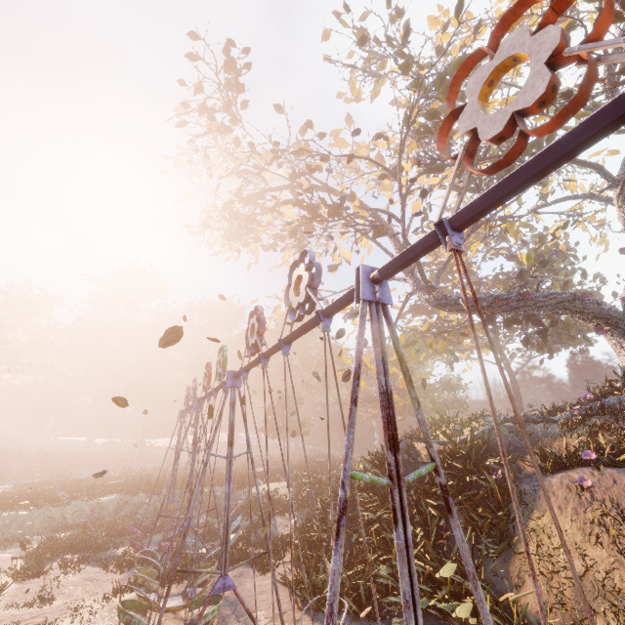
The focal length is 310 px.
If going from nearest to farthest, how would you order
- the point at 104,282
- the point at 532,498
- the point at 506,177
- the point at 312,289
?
the point at 506,177 < the point at 312,289 < the point at 532,498 < the point at 104,282

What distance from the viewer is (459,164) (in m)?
2.48

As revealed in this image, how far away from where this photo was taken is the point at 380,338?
319cm

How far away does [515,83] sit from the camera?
1931 centimetres

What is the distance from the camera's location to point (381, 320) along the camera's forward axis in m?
3.26

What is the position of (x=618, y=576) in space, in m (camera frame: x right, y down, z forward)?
(6.23, 5.38, 6.36)

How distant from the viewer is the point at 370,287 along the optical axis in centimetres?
332

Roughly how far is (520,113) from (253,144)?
660 inches

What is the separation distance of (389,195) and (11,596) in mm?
24563

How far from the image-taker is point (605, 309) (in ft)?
44.2

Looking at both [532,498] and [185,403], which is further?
[185,403]

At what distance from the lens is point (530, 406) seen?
40.8ft

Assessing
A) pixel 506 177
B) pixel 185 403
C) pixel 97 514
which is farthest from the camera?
pixel 97 514

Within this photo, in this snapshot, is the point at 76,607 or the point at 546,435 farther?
the point at 546,435

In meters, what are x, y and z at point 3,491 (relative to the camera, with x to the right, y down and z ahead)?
(-26.83, 15.55, 27.12)

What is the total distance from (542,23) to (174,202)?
2574 centimetres

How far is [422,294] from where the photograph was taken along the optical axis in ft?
56.7

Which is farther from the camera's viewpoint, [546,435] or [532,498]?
[546,435]

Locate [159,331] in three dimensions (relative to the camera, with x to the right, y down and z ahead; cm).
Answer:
(-3371, 420, 6894)

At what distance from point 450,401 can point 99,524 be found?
4282 centimetres

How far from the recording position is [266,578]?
36.1ft

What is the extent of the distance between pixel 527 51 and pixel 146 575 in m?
14.1

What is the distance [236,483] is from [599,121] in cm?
2591
